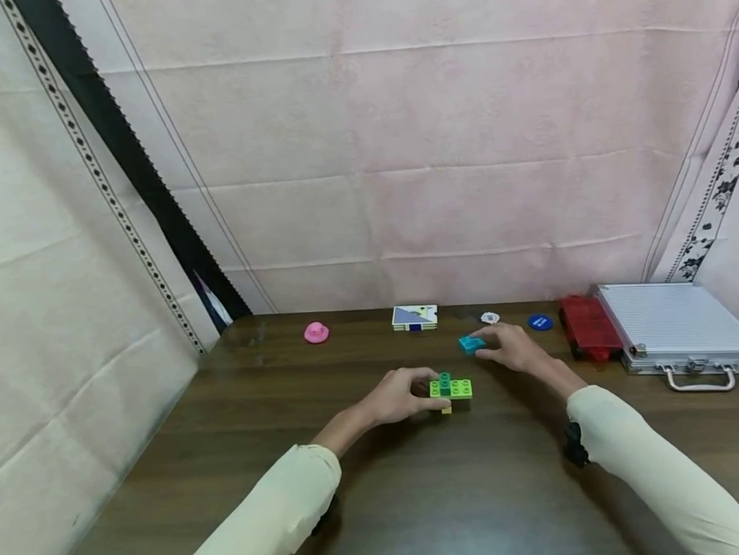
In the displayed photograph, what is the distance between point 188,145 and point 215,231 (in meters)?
0.174

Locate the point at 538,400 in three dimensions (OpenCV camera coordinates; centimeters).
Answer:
(26.5, 21.5, 58.1)

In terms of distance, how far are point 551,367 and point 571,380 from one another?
3.3 centimetres

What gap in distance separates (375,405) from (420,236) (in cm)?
34.4

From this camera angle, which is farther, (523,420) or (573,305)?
(573,305)

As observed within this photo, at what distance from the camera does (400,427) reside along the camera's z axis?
0.600m

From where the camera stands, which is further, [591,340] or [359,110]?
[591,340]

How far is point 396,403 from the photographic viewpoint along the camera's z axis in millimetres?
533

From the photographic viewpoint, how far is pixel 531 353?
554mm

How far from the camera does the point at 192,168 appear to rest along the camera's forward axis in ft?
2.140

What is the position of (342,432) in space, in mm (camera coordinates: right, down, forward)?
(-31, 206, 478)

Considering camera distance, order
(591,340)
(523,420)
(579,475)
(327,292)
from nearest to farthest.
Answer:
(579,475)
(523,420)
(591,340)
(327,292)

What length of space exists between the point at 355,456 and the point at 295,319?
1.290 feet

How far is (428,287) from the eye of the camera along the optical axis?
794mm

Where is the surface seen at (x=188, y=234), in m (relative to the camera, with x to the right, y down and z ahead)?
(-0.320, -0.086, 0.752)

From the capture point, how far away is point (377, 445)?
22.81 inches

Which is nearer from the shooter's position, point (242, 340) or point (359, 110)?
point (359, 110)

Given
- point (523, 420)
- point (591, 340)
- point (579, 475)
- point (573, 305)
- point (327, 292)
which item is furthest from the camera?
point (327, 292)

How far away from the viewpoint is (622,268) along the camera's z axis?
742 millimetres

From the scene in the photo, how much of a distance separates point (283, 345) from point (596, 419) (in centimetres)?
58.5

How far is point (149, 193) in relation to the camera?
690mm

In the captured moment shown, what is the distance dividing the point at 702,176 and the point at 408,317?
59.1 cm

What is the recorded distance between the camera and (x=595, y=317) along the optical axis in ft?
2.260
